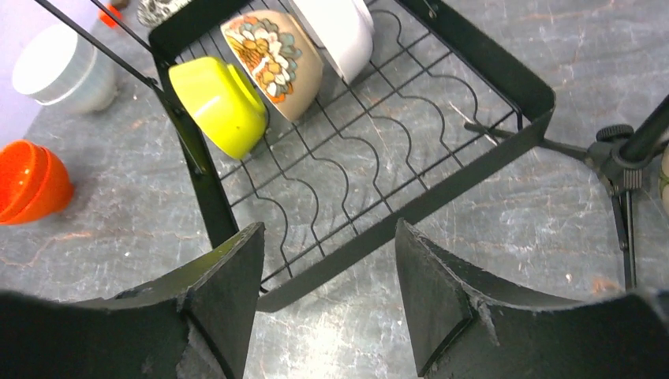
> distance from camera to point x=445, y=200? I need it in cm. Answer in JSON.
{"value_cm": 28.7}
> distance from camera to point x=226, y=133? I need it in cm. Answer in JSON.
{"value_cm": 32.2}
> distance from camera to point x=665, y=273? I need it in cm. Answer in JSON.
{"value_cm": 23.7}
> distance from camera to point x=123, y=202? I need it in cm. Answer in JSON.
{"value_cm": 45.0}
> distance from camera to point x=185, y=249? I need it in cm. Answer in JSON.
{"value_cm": 38.6}
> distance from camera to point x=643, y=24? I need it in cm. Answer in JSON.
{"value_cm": 30.6}
